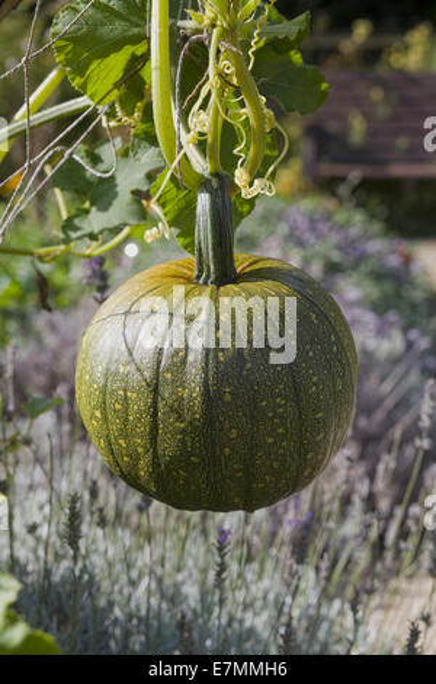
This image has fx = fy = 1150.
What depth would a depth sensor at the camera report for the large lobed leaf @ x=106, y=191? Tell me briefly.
Estimated at 1163 mm.
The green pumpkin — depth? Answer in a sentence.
It's about 854 mm away.
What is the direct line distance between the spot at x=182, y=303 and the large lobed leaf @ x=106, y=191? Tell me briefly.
Roughly 328 mm.
